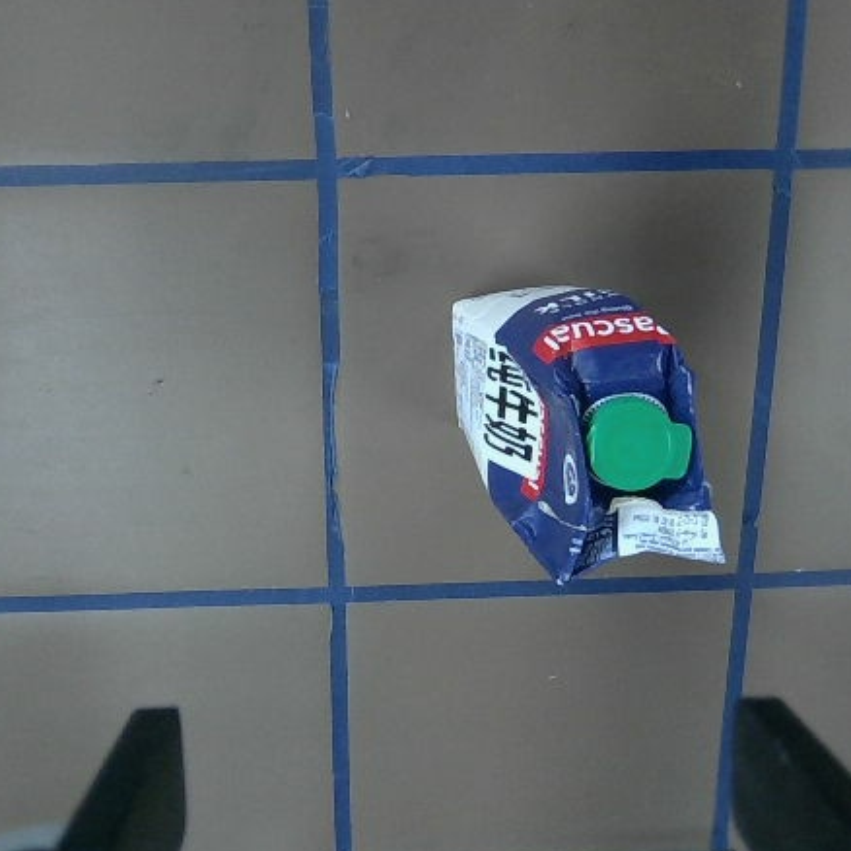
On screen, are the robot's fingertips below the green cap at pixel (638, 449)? yes
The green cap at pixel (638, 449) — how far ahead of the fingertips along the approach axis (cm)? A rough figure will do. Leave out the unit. 15
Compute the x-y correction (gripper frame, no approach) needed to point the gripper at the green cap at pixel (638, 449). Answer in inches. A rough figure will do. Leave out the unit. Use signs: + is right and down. (+3, -1)
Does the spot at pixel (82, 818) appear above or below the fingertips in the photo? below
